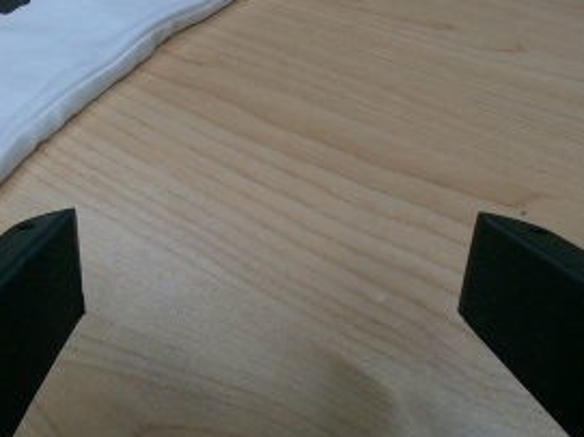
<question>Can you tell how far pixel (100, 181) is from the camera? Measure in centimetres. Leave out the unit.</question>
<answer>14.2</answer>
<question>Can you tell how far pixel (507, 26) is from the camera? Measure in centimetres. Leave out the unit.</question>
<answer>24.4</answer>
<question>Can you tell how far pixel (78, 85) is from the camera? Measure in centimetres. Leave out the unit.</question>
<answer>15.9</answer>
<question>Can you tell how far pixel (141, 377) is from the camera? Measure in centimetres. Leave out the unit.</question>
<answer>10.9</answer>
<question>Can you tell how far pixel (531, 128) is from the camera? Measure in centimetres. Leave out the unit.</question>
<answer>19.5</answer>
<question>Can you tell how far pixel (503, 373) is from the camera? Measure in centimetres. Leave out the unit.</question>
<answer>12.8</answer>
